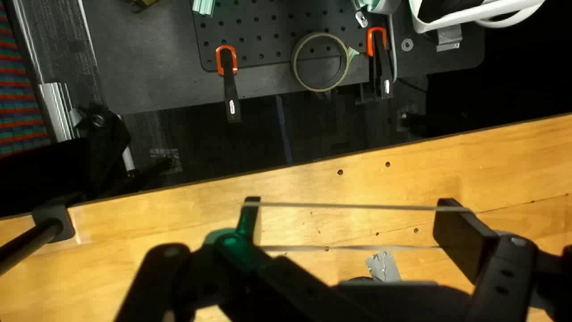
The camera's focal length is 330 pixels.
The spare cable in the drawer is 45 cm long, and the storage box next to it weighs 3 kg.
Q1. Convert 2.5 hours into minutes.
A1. 2.5 hours is 150 minutes.

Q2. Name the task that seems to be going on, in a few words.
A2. Unclear, perhaps setting up a workspace

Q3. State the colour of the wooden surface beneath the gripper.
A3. The wooden surface is a light yellowish brown.

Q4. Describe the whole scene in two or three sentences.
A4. A black gripper reaches in from the bottom of the view, above a light wooden surface with a few small dark holes. Beyond a dark gap is a dark surface holding a perforated black panel, with two black and orange clamps at its edge and a roll of tape between them. Part of a white object shows in the top right corner.

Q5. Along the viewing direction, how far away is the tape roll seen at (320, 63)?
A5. 50.7 cm.

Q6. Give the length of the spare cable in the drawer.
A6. 45 cm

